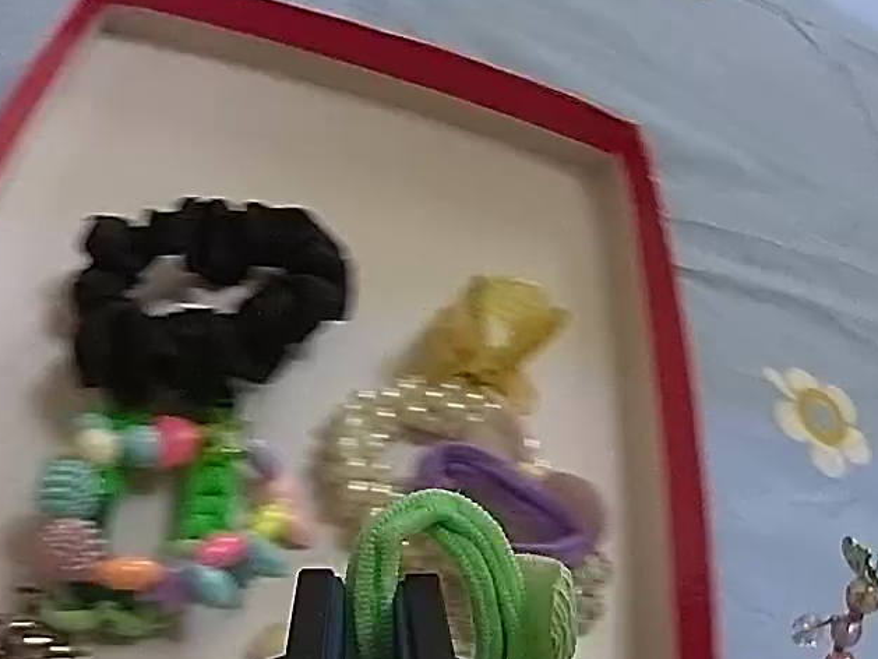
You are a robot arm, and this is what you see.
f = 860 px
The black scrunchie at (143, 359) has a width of 3 inches.
